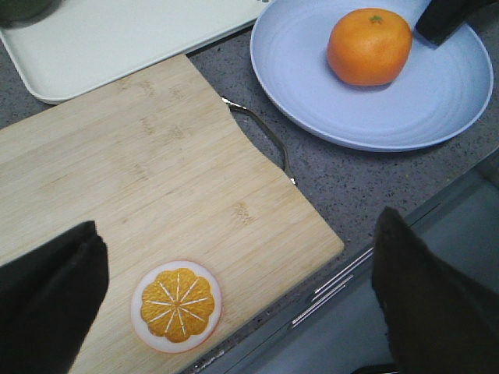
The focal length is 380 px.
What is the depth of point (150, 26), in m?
0.411
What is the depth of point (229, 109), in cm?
35.4
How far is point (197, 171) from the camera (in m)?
0.305
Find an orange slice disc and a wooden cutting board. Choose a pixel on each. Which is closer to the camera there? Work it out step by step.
Orange slice disc: pixel (177, 299), depth ≈ 24.9 cm
Wooden cutting board: pixel (146, 156), depth ≈ 31.1 cm
Comparison: 24.9 < 31.1
Closer: orange slice disc
